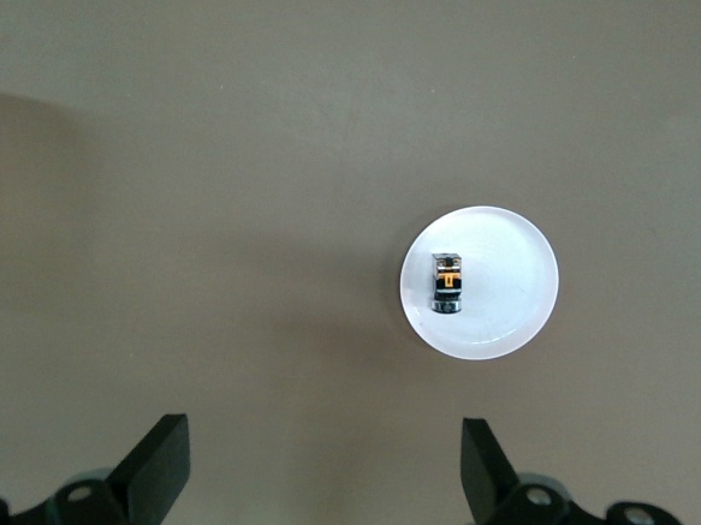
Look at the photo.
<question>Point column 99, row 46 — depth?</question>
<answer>53.4cm.</answer>
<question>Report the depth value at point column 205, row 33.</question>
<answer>52.5cm.</answer>
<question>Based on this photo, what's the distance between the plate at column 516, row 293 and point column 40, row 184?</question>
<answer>59.0cm.</answer>
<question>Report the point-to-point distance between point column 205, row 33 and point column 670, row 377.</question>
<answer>69.8cm.</answer>
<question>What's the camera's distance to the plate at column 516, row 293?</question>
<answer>55.5cm.</answer>
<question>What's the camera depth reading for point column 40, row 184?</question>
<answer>56.5cm.</answer>
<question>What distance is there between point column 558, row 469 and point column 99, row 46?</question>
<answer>76.6cm.</answer>
